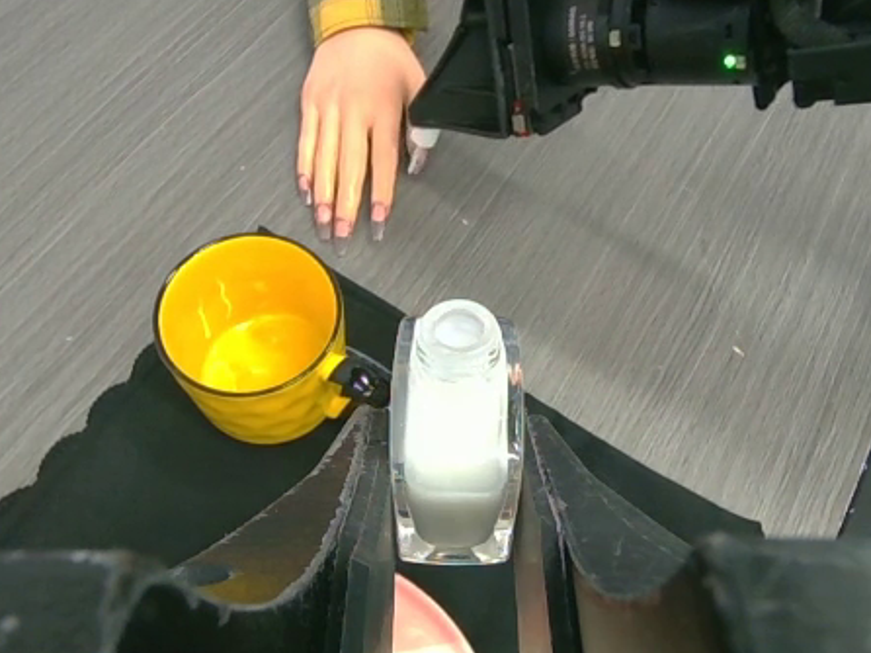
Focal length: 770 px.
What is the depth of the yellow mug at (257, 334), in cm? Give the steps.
True size ≈ 10.9 cm
Endpoints: (209, 245), (309, 431)
Size in pixels = √((309 - 209)² + (431 - 245)²) = 211 px
Depth = focal length · true size / size in pixels = 770 · 10.9 / 211 = 39.8 cm
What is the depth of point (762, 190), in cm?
54.1
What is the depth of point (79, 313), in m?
0.451
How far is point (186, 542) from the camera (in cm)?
39.3
